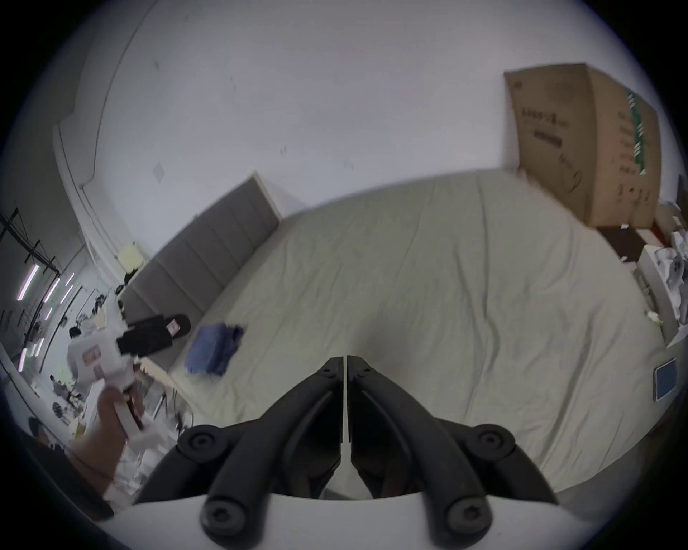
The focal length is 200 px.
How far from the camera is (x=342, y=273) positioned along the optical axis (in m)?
0.584

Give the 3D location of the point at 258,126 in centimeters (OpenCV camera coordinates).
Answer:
(-49.8, -86.8, 91.2)

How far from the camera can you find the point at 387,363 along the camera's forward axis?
33.8cm

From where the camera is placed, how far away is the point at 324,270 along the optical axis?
0.627m

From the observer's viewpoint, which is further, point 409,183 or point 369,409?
point 409,183

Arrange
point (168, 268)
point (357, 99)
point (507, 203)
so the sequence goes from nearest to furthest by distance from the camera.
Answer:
1. point (507, 203)
2. point (168, 268)
3. point (357, 99)

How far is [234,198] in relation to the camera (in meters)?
1.003

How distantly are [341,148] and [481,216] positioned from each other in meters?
0.771

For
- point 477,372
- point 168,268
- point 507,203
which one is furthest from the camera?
point 168,268

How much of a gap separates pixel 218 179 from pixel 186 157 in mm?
395

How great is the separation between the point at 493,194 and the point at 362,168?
66.9cm

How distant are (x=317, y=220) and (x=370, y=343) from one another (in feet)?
2.470

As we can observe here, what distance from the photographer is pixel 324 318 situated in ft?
1.570

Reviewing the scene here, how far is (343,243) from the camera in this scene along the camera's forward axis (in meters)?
0.706

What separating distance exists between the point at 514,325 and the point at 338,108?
3.605 feet

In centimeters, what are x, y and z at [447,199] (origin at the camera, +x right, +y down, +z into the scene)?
(39.4, -28.8, 67.5)

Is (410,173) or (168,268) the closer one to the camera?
(168,268)

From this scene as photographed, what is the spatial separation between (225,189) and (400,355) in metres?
1.576

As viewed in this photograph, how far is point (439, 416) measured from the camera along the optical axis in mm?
235

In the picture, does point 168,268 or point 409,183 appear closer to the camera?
point 168,268

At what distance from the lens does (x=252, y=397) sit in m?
0.372

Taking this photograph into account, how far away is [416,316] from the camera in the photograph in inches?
15.18

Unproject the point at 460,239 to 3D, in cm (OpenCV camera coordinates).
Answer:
(31.8, -9.9, 49.4)
